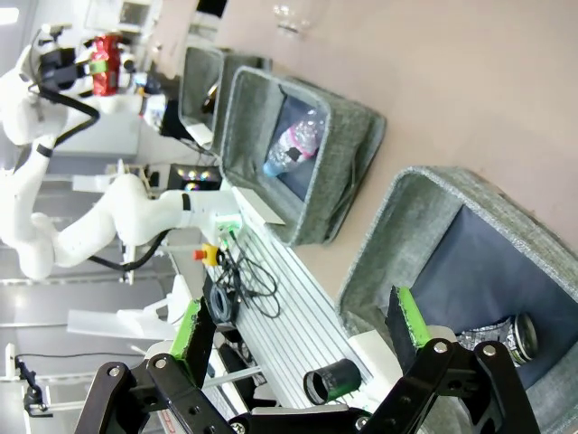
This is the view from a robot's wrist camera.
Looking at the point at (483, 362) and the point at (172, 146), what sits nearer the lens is the point at (483, 362).
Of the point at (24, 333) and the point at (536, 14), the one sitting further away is the point at (24, 333).
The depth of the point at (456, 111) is 348 millimetres.
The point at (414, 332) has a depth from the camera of 107 millimetres.
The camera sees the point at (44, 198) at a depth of 4008 millimetres.
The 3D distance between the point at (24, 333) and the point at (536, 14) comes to 4853 millimetres.
